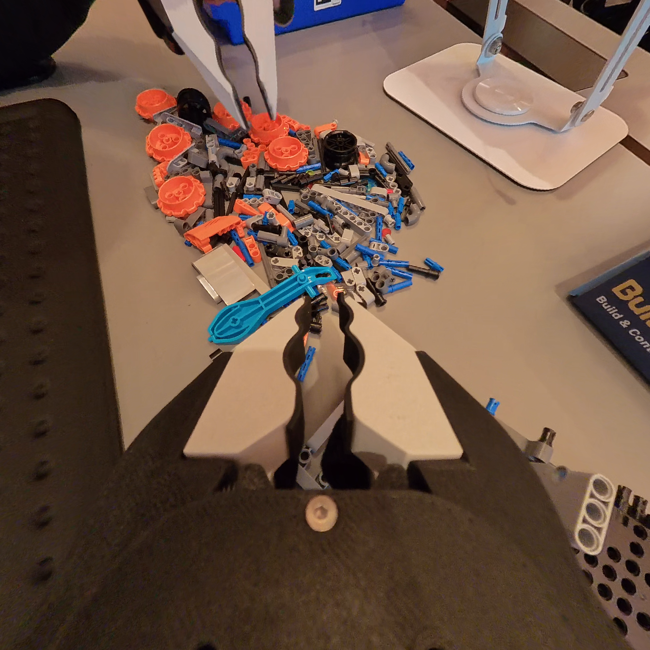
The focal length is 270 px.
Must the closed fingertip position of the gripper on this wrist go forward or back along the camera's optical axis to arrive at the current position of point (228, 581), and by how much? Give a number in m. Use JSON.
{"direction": "back", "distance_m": 0.111}

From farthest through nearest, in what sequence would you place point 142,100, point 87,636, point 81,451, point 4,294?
point 142,100 > point 4,294 > point 81,451 > point 87,636

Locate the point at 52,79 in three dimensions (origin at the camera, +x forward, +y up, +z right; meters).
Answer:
(0.310, 0.280, -0.310)

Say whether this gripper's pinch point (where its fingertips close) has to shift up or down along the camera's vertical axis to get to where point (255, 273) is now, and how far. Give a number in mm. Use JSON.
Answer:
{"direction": "up", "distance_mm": 25}

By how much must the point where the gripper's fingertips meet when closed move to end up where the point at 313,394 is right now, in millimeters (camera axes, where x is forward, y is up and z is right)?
(23, -60, -8)

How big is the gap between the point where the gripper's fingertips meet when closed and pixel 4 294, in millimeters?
211

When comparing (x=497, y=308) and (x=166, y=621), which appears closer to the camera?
(x=166, y=621)

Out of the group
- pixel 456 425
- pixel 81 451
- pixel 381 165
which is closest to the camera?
pixel 456 425

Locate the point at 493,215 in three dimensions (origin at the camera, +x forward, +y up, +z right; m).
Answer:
(0.239, 0.096, 0.147)

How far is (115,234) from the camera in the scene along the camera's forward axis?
0.738ft

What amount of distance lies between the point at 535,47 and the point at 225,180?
44.3 cm

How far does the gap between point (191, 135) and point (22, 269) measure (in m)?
0.181

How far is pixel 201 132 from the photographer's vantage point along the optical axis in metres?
0.262

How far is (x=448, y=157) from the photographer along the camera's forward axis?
0.880 feet

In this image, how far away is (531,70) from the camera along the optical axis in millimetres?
322

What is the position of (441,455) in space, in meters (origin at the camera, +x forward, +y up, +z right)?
(0.063, -0.030, 0.027)

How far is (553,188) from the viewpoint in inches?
9.78

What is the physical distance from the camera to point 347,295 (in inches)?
7.82

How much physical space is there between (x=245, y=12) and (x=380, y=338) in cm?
23.6

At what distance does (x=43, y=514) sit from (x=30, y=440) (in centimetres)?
3.8

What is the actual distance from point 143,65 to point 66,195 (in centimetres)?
22.9

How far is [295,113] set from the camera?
293mm

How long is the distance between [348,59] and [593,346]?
40.7 cm

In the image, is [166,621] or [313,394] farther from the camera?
[313,394]

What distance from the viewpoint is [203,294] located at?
20.4 cm

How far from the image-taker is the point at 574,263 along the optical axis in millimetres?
219
